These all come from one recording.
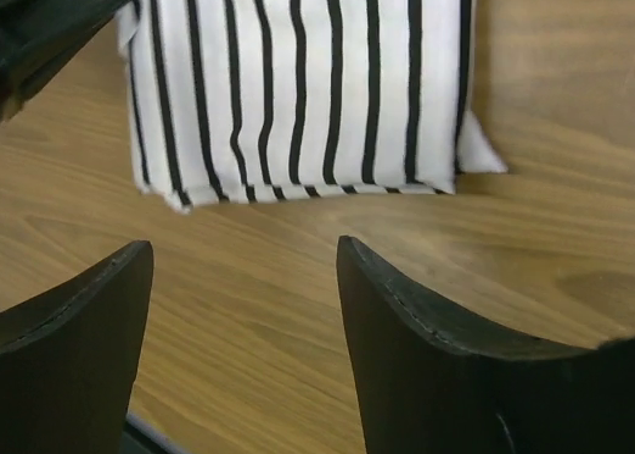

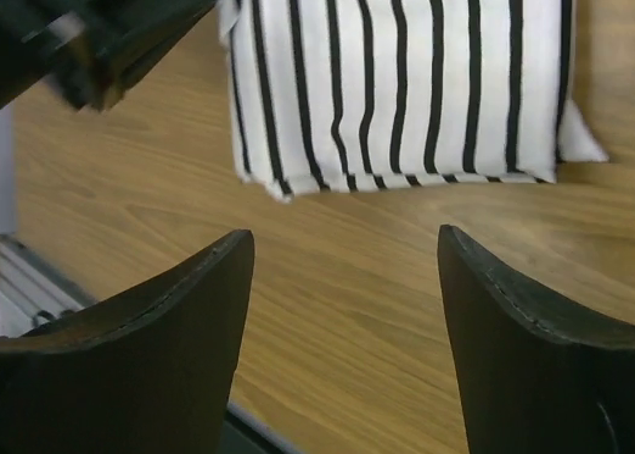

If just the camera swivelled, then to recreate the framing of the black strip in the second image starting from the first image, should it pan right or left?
Left.
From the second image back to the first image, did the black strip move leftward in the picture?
Yes.
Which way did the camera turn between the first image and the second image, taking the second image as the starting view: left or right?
Right.
